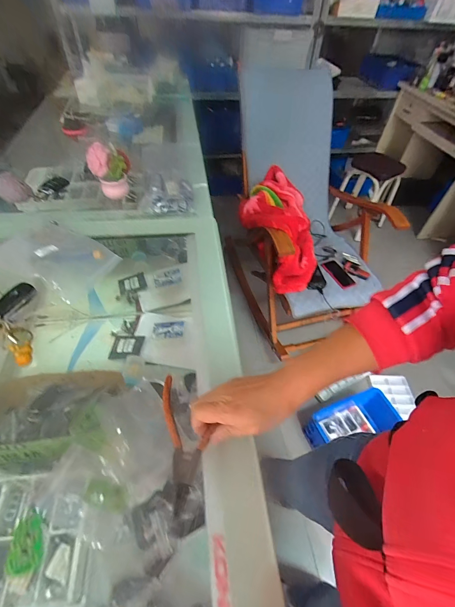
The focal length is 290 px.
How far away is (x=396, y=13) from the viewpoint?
4.782 ft

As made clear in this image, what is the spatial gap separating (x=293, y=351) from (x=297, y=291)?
11.83 inches

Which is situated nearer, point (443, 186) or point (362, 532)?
point (362, 532)

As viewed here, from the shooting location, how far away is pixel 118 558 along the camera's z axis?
486mm

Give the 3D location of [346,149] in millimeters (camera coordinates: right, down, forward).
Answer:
(838, -1092, 2059)

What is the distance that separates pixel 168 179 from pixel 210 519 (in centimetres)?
62.9

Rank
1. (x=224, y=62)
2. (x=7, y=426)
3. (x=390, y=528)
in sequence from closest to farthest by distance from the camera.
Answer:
(x=390, y=528)
(x=7, y=426)
(x=224, y=62)

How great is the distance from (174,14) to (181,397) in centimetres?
160.0

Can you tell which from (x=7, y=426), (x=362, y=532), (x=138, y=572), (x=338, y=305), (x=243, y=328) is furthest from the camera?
(x=243, y=328)

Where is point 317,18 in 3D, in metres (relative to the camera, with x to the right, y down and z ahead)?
(0.391, -1.242, 1.268)

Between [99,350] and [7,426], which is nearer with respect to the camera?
[7,426]

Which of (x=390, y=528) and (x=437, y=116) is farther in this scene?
(x=437, y=116)

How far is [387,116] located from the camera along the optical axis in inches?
81.94

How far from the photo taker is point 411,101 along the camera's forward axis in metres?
1.61

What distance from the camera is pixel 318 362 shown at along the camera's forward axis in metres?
0.33

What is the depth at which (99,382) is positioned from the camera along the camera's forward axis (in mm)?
616

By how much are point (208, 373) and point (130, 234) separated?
0.34 metres

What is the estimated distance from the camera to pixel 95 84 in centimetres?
93.9

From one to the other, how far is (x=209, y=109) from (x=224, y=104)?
81 mm

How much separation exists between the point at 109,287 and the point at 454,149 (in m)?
1.75

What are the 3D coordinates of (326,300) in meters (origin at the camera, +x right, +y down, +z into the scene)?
(0.409, -0.012, 1.200)

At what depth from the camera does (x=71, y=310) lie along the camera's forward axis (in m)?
0.79

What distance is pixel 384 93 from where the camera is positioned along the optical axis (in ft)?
6.03
